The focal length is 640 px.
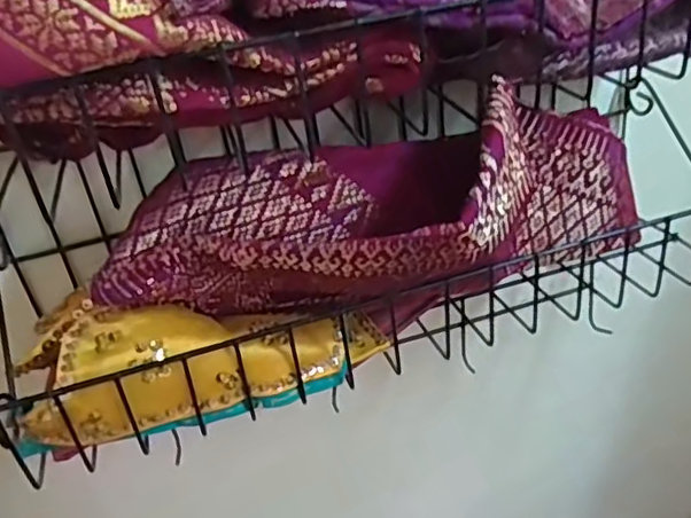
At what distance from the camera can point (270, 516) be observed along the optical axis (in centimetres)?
76.0

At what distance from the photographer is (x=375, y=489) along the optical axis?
77.5cm

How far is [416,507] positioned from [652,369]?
313 mm

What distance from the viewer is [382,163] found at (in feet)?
1.01

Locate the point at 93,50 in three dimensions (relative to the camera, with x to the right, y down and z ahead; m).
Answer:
(-0.087, -0.072, 0.222)

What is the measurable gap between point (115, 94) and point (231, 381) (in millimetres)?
140

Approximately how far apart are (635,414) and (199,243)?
578mm

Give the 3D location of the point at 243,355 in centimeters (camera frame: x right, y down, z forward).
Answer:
(-4.9, 4.7, 31.1)

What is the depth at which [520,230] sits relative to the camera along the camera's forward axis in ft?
1.16

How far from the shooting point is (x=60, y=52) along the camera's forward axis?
220 millimetres

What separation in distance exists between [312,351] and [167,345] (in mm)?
72

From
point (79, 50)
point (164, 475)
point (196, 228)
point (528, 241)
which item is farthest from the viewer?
point (164, 475)

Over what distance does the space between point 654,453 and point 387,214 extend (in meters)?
0.54

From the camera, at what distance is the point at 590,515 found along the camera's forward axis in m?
0.72

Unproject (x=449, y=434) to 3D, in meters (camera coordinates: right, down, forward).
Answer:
(0.126, 0.213, 0.778)

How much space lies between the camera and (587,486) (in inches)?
28.46

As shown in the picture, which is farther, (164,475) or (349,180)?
(164,475)

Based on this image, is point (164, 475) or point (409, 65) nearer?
point (409, 65)

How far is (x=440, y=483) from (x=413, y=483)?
3.1 centimetres

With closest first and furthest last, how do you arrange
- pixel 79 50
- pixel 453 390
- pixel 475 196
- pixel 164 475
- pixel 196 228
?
1. pixel 79 50
2. pixel 475 196
3. pixel 196 228
4. pixel 164 475
5. pixel 453 390

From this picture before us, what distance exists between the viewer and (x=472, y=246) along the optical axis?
0.912ft

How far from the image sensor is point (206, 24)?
23.6 cm

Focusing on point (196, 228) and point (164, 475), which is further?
point (164, 475)
